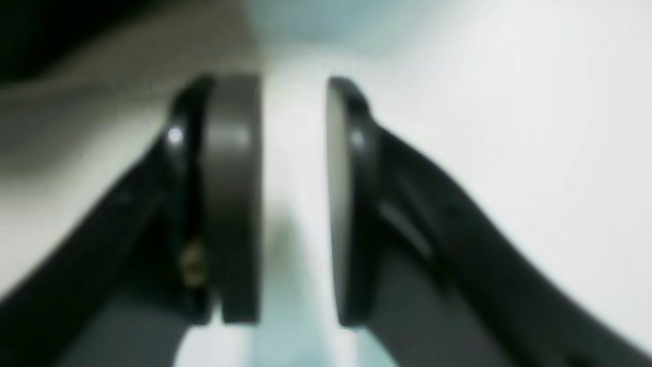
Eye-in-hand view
Input: Assess if the point at (116, 202) is at a larger distance from the camera than the point at (571, 225).
Output: No
Input: Assess if the point at (266, 62) is at a larger distance from the camera than the point at (409, 343).
Output: Yes
Input: Assess if the point at (67, 331) is at a larger distance from the camera than the point at (465, 90).
Output: No
